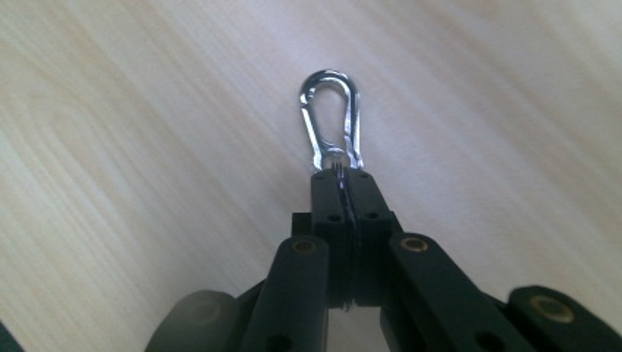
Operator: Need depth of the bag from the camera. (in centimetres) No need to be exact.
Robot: bag not visible
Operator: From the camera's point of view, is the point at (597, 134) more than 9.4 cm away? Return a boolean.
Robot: true
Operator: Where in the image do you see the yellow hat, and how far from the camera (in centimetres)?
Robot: no yellow hat in this image
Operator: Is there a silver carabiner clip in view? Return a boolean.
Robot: true
